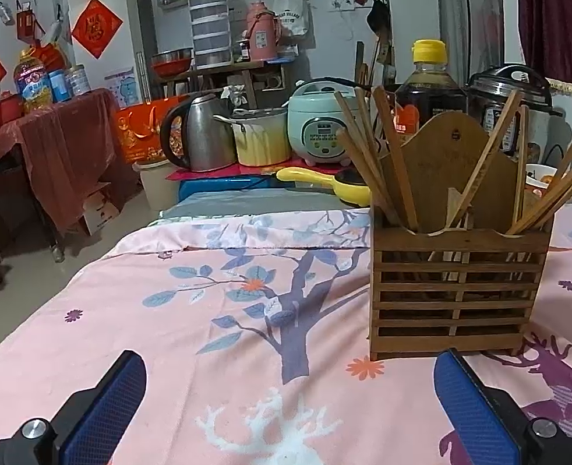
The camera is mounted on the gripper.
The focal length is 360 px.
### Does the photo show a slatted wooden utensil holder? Yes or no?
yes

### which is deeper the spot at pixel 483,321 or the spot at pixel 473,48
the spot at pixel 473,48

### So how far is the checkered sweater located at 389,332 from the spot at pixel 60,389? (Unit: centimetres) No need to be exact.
no checkered sweater in view

### Has the spot at pixel 151,45 got more than 500 centimetres of space between it and the camera? Yes or no?
no

### Give the pixel coordinates of a pink deer-print cloth.
231,322

